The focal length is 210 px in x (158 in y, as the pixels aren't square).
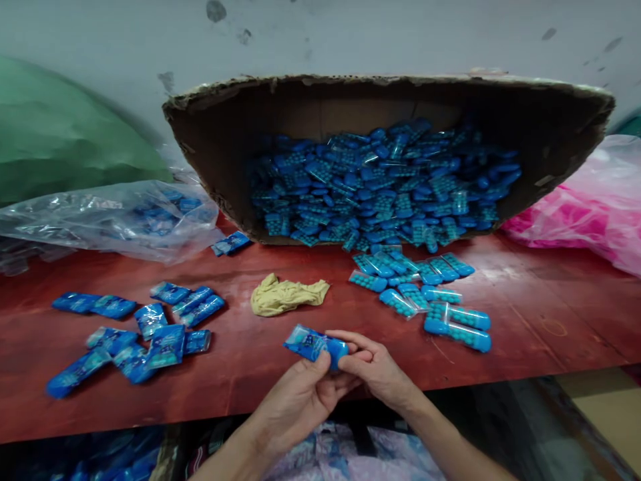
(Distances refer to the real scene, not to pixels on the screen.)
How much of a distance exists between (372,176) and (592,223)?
0.488 metres

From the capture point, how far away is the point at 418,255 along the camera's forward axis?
0.460 meters

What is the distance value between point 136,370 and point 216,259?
260 millimetres

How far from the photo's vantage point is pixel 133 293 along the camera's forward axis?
0.432 m

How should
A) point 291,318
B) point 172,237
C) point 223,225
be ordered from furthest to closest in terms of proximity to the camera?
1. point 223,225
2. point 172,237
3. point 291,318

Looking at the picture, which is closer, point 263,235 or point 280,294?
point 280,294

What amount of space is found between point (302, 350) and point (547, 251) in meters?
0.610

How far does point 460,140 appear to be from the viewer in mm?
454

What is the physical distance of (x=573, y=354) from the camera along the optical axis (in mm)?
307

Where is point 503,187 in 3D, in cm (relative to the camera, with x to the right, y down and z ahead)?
(37.7, -14.4, 40.6)

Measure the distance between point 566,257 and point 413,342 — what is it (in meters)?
0.461

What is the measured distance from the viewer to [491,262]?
0.440 metres

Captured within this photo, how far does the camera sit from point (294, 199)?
0.526 meters

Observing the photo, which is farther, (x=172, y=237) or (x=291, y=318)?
(x=172, y=237)

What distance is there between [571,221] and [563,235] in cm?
4.1

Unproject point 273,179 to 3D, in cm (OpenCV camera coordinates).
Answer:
(-11.0, -19.5, 50.7)

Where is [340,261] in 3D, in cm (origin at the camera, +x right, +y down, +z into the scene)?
(4.5, 6.1, 45.9)

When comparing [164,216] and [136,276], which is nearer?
[136,276]

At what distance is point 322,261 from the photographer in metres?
0.465

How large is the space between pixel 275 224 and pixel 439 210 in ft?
1.250

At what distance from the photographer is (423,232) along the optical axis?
17.91 inches

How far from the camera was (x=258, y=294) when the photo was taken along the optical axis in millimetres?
393

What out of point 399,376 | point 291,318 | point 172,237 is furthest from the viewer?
point 172,237
